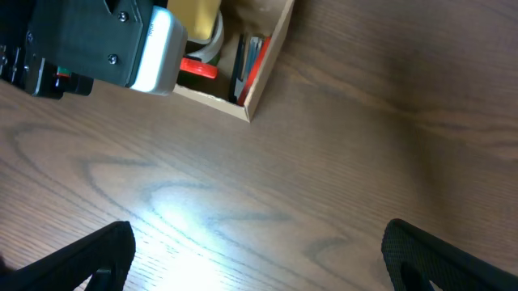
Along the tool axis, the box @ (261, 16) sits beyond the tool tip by 30.5 cm.
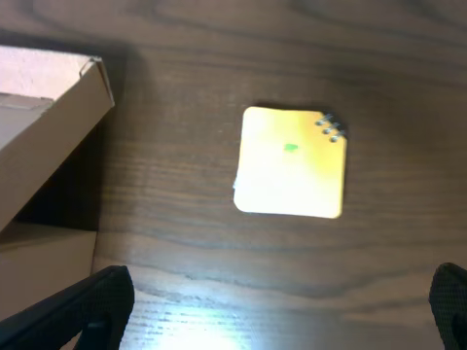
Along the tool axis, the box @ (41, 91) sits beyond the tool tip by 18.2 cm.
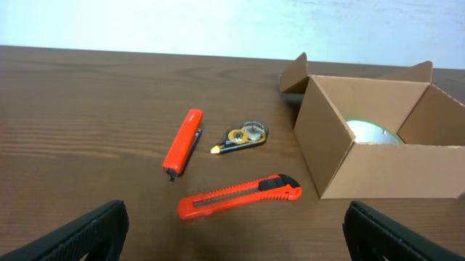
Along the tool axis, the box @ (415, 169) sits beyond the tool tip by 14.0 cm.
